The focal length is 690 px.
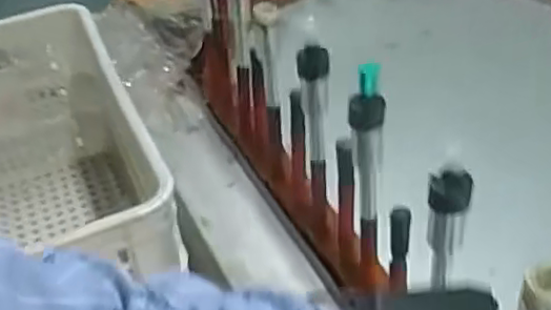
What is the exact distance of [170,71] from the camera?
42.40 inches

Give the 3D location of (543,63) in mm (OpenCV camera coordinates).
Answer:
(424, -145, 1083)

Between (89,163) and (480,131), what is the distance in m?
0.665

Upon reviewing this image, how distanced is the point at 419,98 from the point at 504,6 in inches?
8.24

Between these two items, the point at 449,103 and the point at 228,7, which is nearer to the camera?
the point at 228,7

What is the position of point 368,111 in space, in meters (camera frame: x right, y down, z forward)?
(0.078, -0.036, 0.571)

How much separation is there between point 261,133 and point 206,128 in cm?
8.0

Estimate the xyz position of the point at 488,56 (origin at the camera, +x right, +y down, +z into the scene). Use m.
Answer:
(0.347, -0.161, 1.113)

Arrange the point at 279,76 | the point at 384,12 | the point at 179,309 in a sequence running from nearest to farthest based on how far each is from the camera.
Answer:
1. the point at 179,309
2. the point at 279,76
3. the point at 384,12

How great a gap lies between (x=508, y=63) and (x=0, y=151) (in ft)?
2.734

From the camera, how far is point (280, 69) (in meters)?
1.081

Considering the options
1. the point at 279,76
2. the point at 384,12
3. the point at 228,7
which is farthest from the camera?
the point at 384,12

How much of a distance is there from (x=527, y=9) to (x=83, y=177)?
795 millimetres

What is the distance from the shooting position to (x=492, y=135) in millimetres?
1119

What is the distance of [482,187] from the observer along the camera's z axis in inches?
43.83

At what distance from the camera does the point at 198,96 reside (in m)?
1.041

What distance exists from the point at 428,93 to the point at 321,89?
0.525 m

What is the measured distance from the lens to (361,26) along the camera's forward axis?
46.76 inches

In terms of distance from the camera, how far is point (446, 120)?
1.144m

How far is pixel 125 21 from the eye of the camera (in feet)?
4.064

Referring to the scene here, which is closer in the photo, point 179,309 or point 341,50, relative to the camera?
point 179,309

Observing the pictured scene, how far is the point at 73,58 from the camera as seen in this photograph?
1103 millimetres

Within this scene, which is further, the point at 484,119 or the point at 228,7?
the point at 484,119
